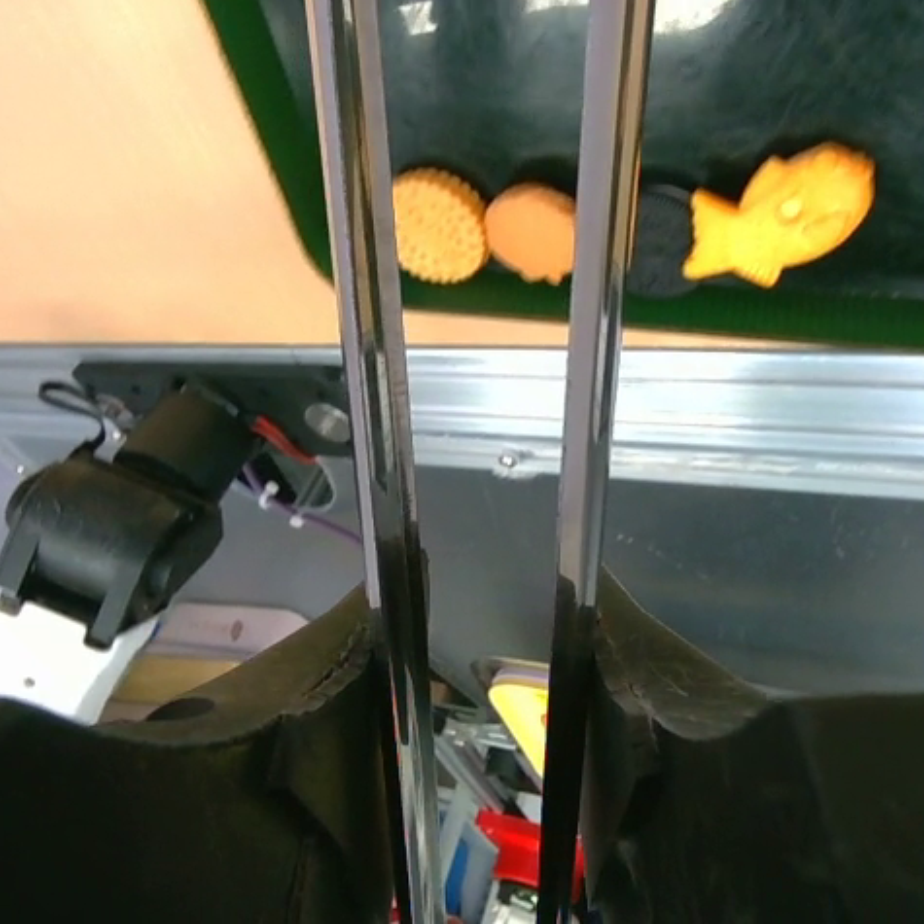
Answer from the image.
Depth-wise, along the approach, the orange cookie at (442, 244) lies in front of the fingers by 187 mm.
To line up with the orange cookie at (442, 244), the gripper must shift left.
